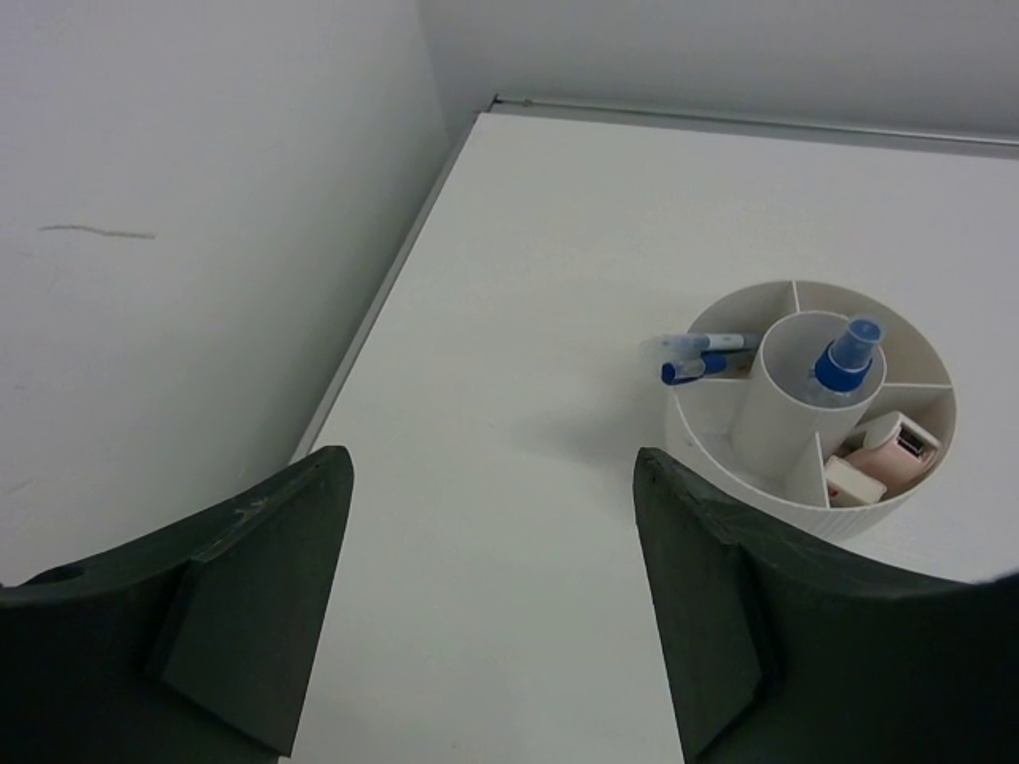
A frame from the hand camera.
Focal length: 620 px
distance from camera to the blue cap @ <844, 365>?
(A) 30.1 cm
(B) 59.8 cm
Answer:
(A)
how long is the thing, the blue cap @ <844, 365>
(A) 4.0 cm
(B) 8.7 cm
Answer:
(A)
